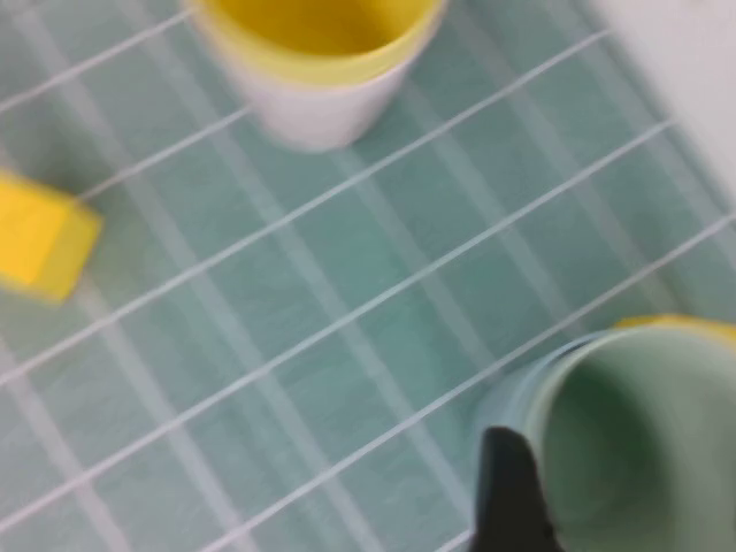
depth at the yellow cup located at (317, 28): 29.6 cm
camera depth of the surface at (253, 186): 29.6 cm
viewer distance to the surface at (579, 78): 31.7 cm
the surface at (314, 246) camera depth: 29.5 cm
Distance (the surface at (579, 78), the yellow cup located at (317, 28)): 12.0 cm
the surface at (649, 101) camera depth: 31.9 cm
